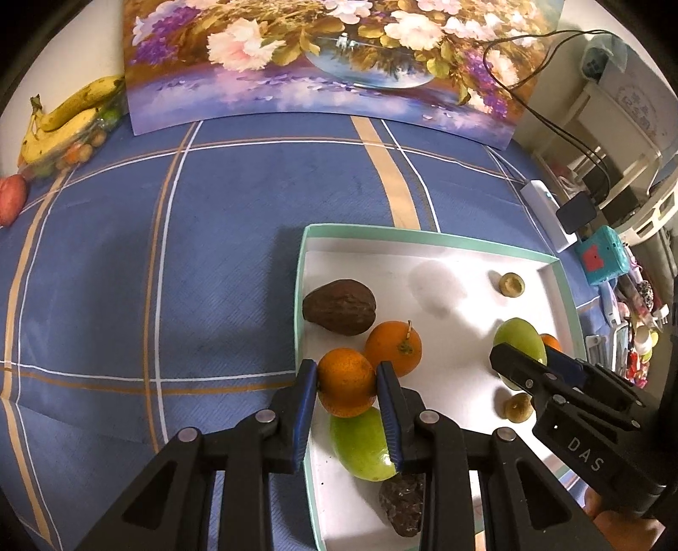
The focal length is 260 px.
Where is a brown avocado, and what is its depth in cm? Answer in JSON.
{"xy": [339, 306], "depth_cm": 15.1}
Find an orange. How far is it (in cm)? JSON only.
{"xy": [345, 379], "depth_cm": 11.2}
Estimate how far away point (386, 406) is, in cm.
9.1
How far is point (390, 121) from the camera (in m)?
0.293
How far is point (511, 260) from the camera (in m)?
0.226
